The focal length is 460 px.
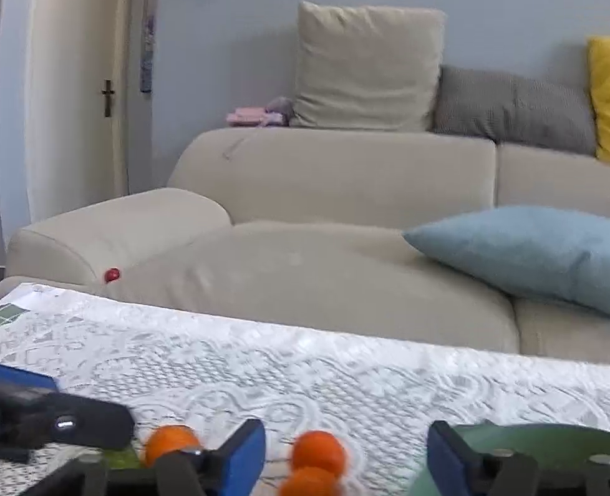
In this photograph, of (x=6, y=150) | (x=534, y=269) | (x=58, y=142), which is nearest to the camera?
(x=534, y=269)

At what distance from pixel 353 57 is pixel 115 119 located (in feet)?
7.08

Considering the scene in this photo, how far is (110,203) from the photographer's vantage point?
113.7 cm

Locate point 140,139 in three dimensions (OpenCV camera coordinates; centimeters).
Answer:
(-109.5, -74.3, 292.7)

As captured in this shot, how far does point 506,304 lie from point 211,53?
1.36 m

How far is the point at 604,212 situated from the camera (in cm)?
107.7

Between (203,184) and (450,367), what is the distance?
111.3 cm

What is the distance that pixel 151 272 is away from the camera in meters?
0.84

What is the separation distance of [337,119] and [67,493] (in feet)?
4.50

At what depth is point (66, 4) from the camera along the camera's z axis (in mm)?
2266

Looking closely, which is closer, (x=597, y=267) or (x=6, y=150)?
(x=597, y=267)

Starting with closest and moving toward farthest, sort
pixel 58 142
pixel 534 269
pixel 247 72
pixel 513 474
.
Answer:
pixel 513 474, pixel 534 269, pixel 247 72, pixel 58 142

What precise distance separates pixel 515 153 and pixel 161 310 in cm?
101.9

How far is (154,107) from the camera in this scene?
5.589 feet

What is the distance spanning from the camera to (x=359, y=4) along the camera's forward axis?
4.555 ft

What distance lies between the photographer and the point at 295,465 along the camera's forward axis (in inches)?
11.87

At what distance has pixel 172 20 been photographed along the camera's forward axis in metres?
1.61

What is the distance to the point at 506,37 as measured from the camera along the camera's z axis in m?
1.26

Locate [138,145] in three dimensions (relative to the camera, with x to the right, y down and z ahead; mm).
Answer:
(-1106, -704, 2941)

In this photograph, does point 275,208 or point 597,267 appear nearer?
point 597,267

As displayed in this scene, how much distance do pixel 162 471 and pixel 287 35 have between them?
1601 mm

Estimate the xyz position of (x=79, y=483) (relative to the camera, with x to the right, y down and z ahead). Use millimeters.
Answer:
(-47, 45, 77)

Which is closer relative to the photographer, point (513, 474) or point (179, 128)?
point (513, 474)
